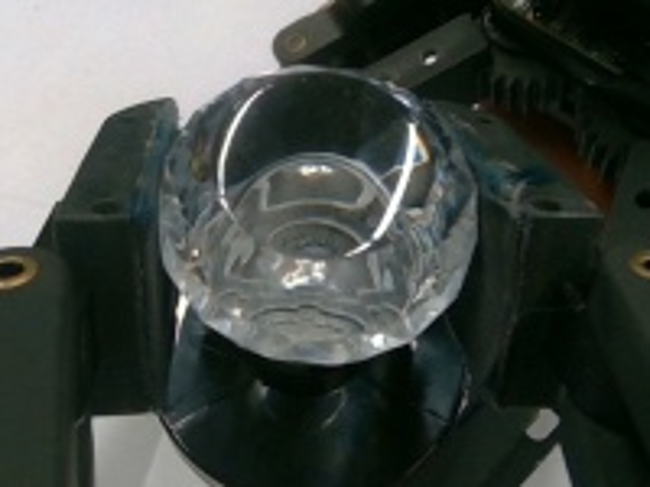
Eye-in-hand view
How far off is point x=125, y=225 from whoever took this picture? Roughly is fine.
0.08m

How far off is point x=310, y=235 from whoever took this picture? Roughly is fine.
0.09m

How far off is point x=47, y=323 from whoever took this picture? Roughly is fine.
0.07m

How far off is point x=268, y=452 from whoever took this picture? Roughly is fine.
0.10m

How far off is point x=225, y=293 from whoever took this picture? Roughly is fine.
0.09m

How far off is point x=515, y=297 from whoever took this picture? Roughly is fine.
0.09m

